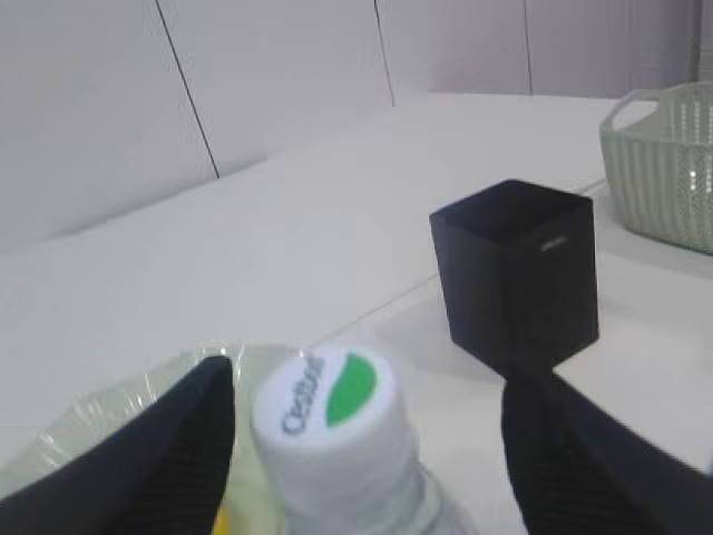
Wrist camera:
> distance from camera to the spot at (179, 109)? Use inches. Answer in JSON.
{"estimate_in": 33.5}
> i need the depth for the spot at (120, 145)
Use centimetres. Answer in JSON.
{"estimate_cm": 81.9}
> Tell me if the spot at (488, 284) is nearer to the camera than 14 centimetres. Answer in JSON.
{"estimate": false}
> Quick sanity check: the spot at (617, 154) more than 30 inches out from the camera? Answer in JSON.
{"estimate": false}
